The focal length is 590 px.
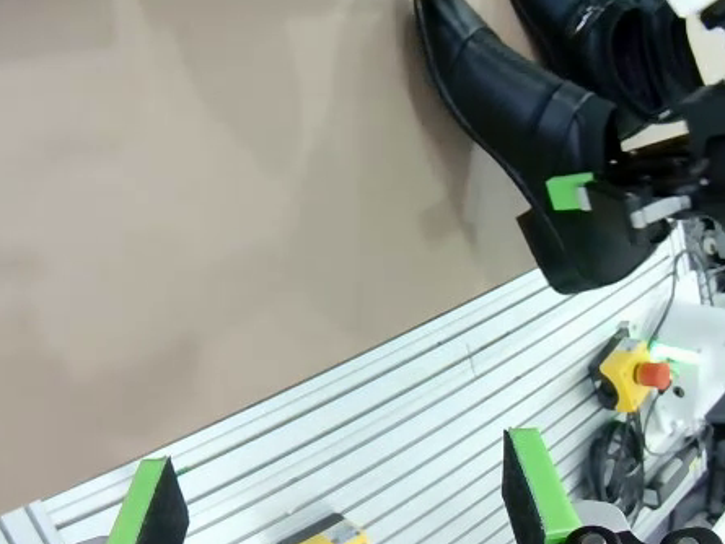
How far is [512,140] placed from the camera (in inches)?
15.95

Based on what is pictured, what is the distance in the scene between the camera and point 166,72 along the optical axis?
35.1 cm

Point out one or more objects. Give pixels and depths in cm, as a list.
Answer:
- ribbed panel (429,412): 63.7 cm

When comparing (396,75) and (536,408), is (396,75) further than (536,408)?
No

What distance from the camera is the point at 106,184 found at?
333 millimetres

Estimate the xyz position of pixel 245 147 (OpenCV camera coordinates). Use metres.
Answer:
(-0.077, -0.083, 0.381)

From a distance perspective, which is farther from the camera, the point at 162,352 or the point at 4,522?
the point at 4,522

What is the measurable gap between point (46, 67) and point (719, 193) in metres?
0.393

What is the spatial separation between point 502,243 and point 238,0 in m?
0.293

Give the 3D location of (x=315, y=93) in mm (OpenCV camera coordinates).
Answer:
(-33, -127, 407)

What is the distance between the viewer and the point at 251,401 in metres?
0.385

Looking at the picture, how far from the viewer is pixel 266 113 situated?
0.388 metres

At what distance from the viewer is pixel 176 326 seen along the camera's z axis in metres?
0.358

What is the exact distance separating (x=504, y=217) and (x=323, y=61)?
0.207m

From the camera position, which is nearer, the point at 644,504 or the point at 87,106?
the point at 87,106

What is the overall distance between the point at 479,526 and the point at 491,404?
0.161 metres

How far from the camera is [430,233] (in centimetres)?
46.2

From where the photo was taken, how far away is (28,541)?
0.417 m
